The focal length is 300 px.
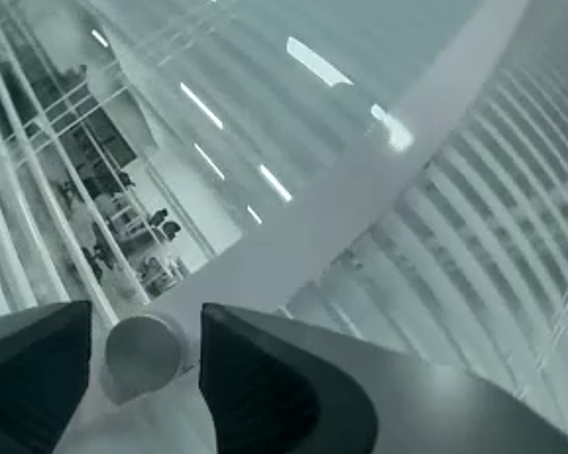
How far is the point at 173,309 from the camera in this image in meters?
0.12

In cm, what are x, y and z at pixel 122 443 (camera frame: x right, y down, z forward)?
(-6.7, 11.2, 12.0)

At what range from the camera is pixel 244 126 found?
17.3 cm

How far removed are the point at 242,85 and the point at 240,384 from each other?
16.6 cm

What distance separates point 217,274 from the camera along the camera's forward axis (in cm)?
13.6

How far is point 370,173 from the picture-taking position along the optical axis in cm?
15.8

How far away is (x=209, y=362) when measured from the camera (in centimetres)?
9.6

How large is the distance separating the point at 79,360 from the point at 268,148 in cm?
14.1

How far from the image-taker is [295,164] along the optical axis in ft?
0.55

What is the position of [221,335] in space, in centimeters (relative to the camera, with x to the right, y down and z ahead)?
(-1.7, 3.3, 8.8)

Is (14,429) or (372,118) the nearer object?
(14,429)

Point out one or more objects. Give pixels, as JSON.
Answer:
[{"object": "small round knob", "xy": [146, 356]}]

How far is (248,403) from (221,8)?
24.6 centimetres

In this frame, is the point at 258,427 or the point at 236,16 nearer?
the point at 258,427

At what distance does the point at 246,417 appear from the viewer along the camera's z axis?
82 millimetres

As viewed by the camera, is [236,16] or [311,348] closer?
[311,348]

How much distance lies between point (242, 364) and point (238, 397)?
1.3 cm

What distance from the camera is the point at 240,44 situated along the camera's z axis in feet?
0.61
